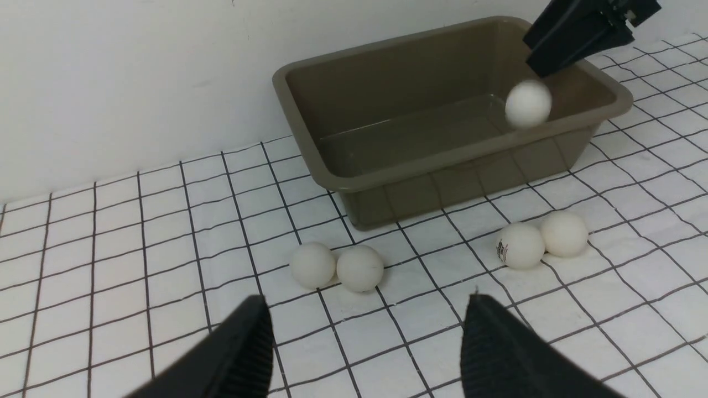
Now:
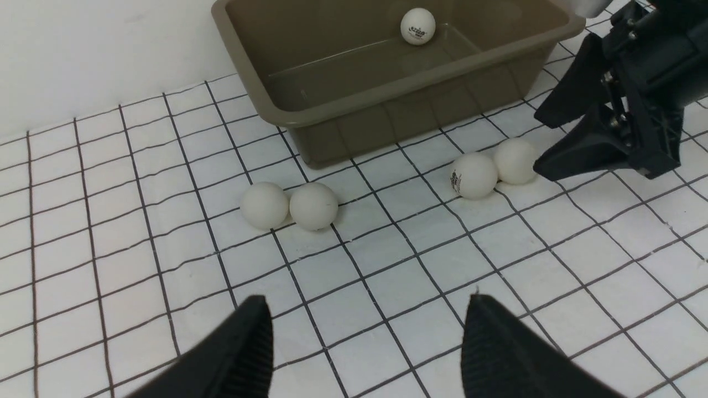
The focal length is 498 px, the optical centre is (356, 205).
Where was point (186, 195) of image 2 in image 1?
[237, 251]
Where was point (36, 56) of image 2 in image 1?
[111, 115]
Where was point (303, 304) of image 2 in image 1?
[346, 367]
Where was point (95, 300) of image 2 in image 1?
[147, 350]
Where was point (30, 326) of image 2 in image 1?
[85, 371]
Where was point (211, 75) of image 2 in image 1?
[266, 136]
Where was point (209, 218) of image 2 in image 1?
[258, 273]
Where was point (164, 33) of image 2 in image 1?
[228, 98]
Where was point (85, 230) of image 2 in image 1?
[141, 279]
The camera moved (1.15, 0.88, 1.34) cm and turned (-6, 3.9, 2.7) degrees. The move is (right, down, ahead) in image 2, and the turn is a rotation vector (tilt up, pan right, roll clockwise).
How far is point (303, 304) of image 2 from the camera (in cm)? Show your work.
Same point in image 1: (346, 367)
Lens distortion: small
With the camera's turn undone = (346, 367) rotated by (6, -3.9, -2.7) degrees = (319, 313)
Parallax in x = 319 - 303 = 16 px
Pixels from centre = 319 - 356 = -37 px
Depth = (focal length * move right - pixels from centre * move ahead) / parallax = (498 * 1.15 - (-37) * 1.34) / 16 = (572.7 - (-49.58)) / 16 = 622.28 / 16 = 38.9 cm
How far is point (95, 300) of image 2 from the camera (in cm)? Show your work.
Same point in image 1: (147, 350)
Lens distortion: small
With the camera's turn undone = (147, 350) rotated by (6, -3.9, -2.7) degrees = (118, 309)
Parallax in x = 118 - 95 = 23 px
Pixels from centre = 118 - 356 = -238 px
Depth = (focal length * move right - pixels from centre * move ahead) / parallax = (498 * 1.15 - (-238) * 1.34) / 23 = (572.7 - (-318.92)) / 23 = 891.62 / 23 = 38.8 cm
